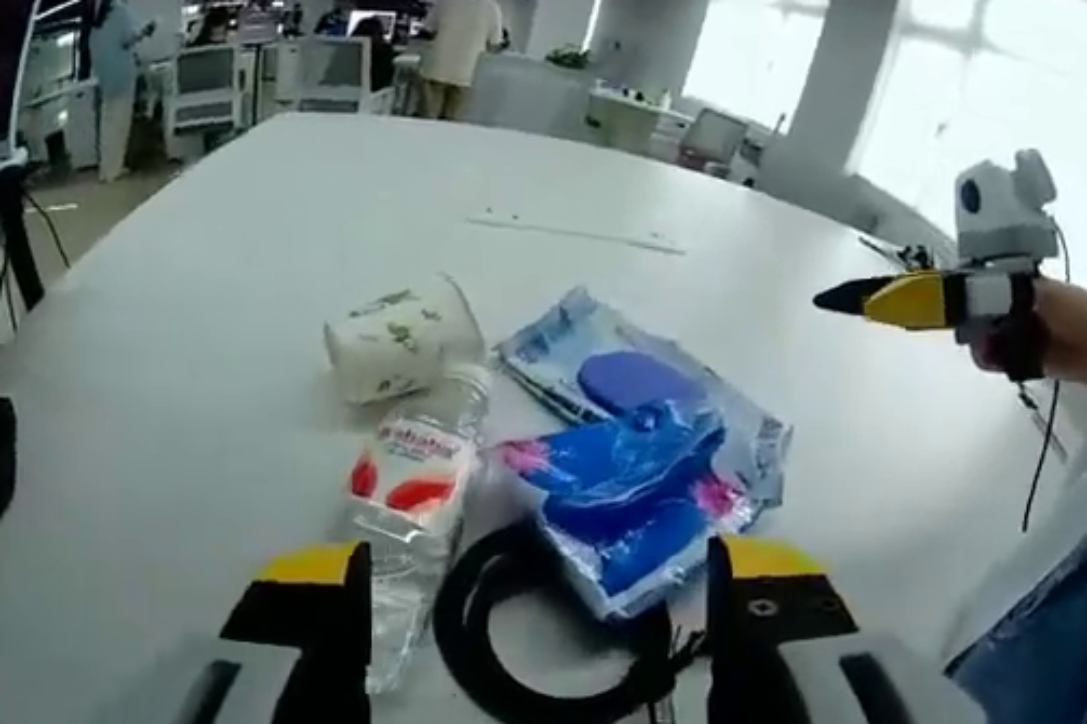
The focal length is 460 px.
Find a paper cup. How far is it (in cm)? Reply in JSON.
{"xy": [392, 346], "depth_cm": 24.1}
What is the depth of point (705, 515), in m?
0.23
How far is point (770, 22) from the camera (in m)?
2.78
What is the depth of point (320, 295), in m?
0.34
